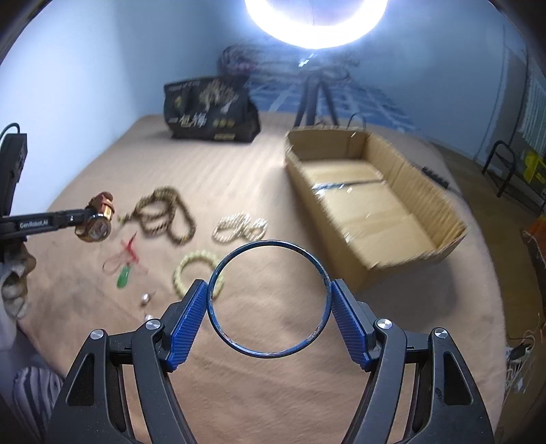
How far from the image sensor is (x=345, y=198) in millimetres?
286

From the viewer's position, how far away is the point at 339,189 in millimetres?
300

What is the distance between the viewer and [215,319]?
0.109 meters

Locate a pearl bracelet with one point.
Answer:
(239,227)

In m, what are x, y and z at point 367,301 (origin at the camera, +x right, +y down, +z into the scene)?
(0.101, 0.076, 0.191)

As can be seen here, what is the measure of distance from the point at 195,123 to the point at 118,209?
256mm

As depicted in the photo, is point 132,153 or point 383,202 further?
point 132,153

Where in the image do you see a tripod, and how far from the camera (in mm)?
[314,96], 333 mm

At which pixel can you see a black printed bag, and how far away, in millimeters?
[212,113], 394 millimeters

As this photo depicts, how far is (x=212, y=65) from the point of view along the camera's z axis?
0.881 metres

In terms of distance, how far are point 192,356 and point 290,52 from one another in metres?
1.229

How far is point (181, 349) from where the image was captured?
0.223 ft

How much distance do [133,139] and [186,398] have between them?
2.131 feet

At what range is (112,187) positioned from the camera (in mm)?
339

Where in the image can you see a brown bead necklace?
(164, 219)

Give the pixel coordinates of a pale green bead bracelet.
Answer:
(191, 270)

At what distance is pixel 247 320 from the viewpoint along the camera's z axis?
18.5 centimetres

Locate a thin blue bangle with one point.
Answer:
(270, 356)

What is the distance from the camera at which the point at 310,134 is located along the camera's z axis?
321 mm

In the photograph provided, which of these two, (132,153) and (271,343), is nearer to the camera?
(271,343)

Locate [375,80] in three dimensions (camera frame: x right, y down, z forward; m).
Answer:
(0.790, -1.086, 1.124)

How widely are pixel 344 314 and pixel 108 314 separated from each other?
0.824 ft

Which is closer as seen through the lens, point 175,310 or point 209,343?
point 175,310
